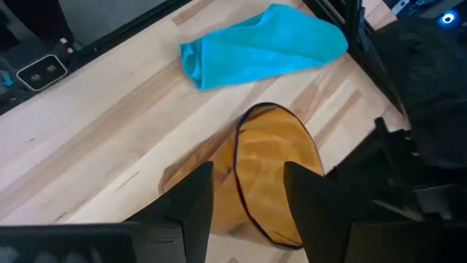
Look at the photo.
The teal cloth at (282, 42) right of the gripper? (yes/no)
Yes

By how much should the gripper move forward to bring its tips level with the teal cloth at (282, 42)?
0.329 m

